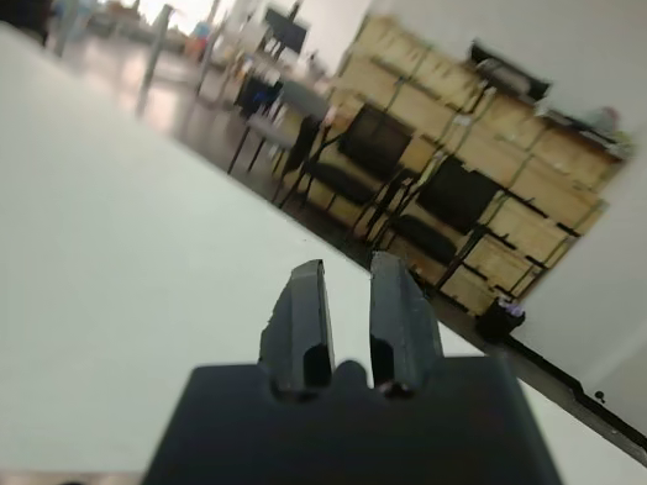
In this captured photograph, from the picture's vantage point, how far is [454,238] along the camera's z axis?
267.4 centimetres

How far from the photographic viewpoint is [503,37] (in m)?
2.817

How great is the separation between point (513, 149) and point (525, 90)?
40.6 cm

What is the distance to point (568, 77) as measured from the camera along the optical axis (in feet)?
8.713

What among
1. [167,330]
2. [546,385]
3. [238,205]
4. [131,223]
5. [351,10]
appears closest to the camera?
[167,330]

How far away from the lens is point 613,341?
2336 mm

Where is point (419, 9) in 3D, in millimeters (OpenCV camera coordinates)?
(772, -1860, 3058)

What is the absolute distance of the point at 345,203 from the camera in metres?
2.957

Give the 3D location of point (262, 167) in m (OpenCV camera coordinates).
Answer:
(-0.509, -0.630, 3.246)

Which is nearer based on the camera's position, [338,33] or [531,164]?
[531,164]

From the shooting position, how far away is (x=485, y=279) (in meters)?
2.739

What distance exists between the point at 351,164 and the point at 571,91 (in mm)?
1704

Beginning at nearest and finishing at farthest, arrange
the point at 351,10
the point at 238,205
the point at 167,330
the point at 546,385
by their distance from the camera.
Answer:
the point at 167,330 < the point at 238,205 < the point at 546,385 < the point at 351,10

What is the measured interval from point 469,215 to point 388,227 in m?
0.617

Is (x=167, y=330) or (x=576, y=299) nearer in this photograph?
(x=167, y=330)

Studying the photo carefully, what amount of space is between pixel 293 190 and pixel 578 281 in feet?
7.287

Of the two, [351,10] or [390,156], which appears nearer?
[390,156]

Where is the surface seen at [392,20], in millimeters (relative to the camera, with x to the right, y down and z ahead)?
(560, -1782, 3095)

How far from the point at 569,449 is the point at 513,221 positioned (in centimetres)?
255.7

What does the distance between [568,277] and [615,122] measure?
1163 millimetres

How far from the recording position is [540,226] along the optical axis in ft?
8.532

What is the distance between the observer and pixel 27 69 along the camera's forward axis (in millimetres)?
628

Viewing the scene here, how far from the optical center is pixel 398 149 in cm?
277.3
